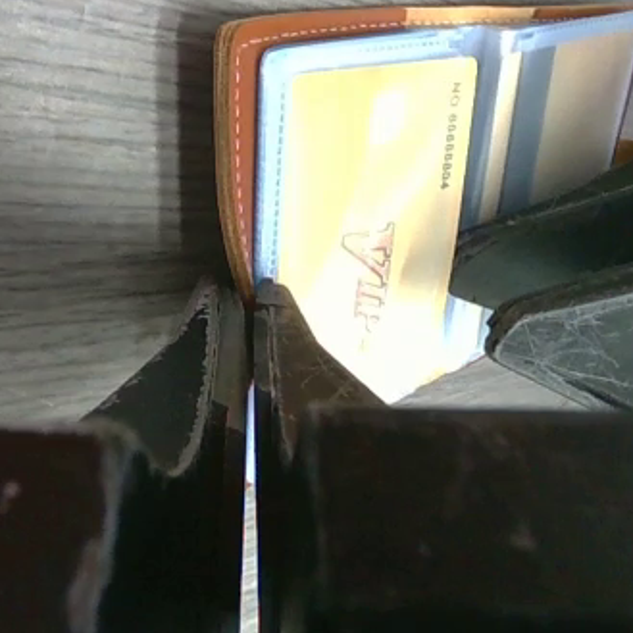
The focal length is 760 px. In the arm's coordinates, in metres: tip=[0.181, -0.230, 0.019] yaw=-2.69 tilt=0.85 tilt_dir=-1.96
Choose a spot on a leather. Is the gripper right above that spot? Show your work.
Leather: at (243, 41)
Where the gripper would land: (220, 288)
Error right in the image ≈ -0.002 m
Error up in the image ≈ 0.051 m
Image right, in the arm's axes = (cos(yaw), sin(yaw)) = (cos(-2.69), sin(-2.69)) = (-0.900, -0.436)
Image up, in the arm's axes = (-sin(yaw), cos(yaw)) = (0.436, -0.900)
Move = error right * image right + error up * image up = -0.002 * (-0.900, -0.436) + 0.051 * (0.436, -0.900) = (0.024, -0.045) m
Goal = tip + move = (0.181, -0.230) + (0.024, -0.045) = (0.205, -0.275) m
Length of the move = sqrt(0.024^2 + (-0.045)^2) = 0.051 m
Lined up (within 0.02 m)? 0.051 >= 0.02, so no
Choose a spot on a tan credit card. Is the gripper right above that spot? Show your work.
Tan credit card: at (374, 149)
Where the gripper would land: (220, 288)
Error right in the image ≈ 0.030 m
Error up in the image ≈ 0.027 m
Image right, in the arm's axes = (cos(yaw), sin(yaw)) = (cos(-2.69), sin(-2.69)) = (-0.900, -0.436)
Image up, in the arm's axes = (-sin(yaw), cos(yaw)) = (0.436, -0.900)
Move = error right * image right + error up * image up = 0.030 * (-0.900, -0.436) + 0.027 * (0.436, -0.900) = (-0.015, -0.037) m
Goal = tip + move = (0.181, -0.230) + (-0.015, -0.037) = (0.166, -0.267) m
Length of the move = sqrt((-0.015)^2 + (-0.037)^2) = 0.040 m
Lined up (within 0.02 m)? 0.040 >= 0.02, so no
